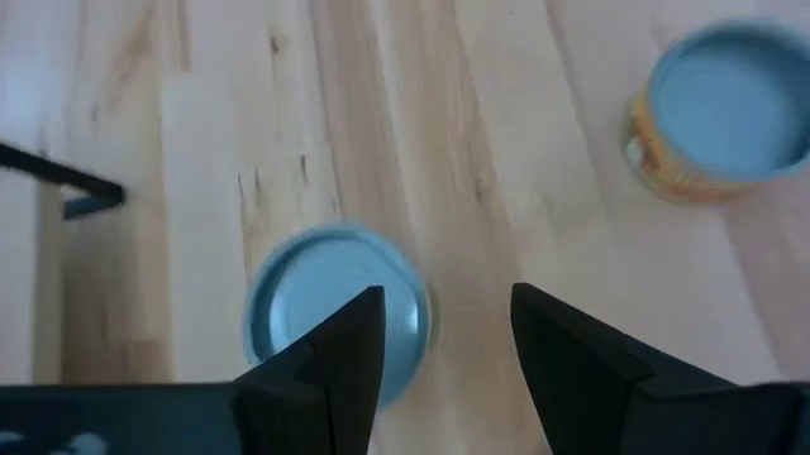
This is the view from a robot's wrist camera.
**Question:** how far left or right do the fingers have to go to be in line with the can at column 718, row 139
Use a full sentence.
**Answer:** I need to move sideways to line up with the can at column 718, row 139, and the move is 10.8 cm right.

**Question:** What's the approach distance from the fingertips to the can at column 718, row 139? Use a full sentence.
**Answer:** The can at column 718, row 139 lies ahead of the gripper tips, along the gripper axis, by 6.2 cm.

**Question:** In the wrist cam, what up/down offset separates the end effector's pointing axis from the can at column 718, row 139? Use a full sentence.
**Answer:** The TCP, moving up or down in the tool frame to center on the can at column 718, row 139, needs to go 3.5 cm up.

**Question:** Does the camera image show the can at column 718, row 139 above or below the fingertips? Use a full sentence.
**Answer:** In the camera image, the can at column 718, row 139 is above the fingertips.

